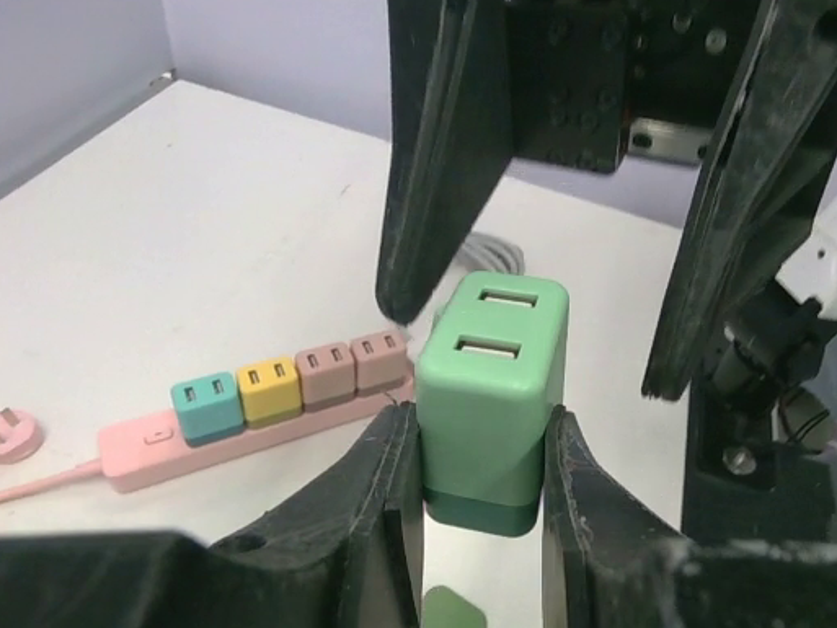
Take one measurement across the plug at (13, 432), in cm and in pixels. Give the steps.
Actual size ≈ 3.7 cm
Edges: (13, 410), (13, 462)
Size in the image = 462 − 410 = 52 px
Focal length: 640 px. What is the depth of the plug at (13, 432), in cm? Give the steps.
Depth = focal length × actual size ÷ size in the image = 640 × 3.7 ÷ 52 = 45.5 cm
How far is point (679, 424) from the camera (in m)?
0.59
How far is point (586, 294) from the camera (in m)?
0.69
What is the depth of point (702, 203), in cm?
13.0
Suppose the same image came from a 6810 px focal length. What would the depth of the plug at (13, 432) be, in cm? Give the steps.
Depth = focal length × actual size ÷ size in the image = 6810 × 3.7 ÷ 52 = 484.6 cm
